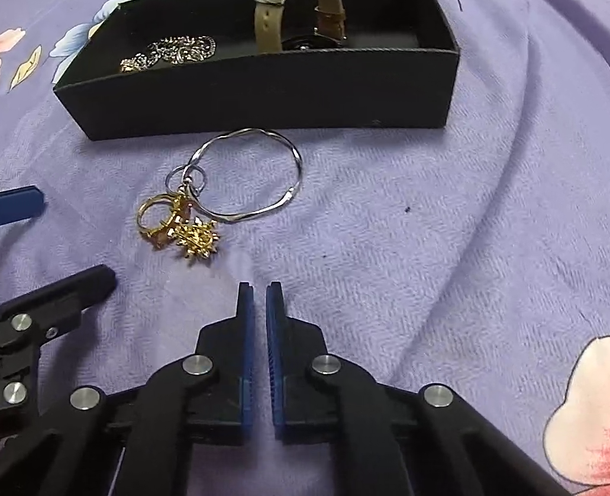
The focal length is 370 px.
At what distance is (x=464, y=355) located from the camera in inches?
4.24

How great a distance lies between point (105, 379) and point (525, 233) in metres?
0.169

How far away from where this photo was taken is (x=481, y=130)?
0.481 feet

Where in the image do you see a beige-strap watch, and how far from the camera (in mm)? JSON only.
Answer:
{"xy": [296, 3], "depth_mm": 181}

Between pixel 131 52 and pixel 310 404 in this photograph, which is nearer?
pixel 310 404

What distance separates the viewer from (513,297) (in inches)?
4.44

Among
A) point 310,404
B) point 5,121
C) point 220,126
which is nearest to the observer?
point 310,404

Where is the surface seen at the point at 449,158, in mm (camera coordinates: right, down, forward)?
(63, -36, 145)

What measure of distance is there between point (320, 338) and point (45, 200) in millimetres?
164

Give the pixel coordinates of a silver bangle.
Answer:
(252,178)

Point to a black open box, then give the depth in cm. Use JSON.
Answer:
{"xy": [258, 101], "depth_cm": 14.8}

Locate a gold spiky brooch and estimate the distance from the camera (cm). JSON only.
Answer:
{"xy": [200, 240], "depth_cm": 13.9}

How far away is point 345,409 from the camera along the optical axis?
72mm

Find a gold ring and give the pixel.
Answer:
(157, 222)

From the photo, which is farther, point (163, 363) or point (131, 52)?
point (131, 52)

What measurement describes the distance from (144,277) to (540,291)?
0.152 meters

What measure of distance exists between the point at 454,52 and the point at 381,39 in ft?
0.277

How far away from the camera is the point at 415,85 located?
13.2cm

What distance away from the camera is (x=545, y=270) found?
0.376ft

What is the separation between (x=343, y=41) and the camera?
18.3 cm

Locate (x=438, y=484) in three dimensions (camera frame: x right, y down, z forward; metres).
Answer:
(0.027, 0.047, 0.057)

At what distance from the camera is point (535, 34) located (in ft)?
0.545
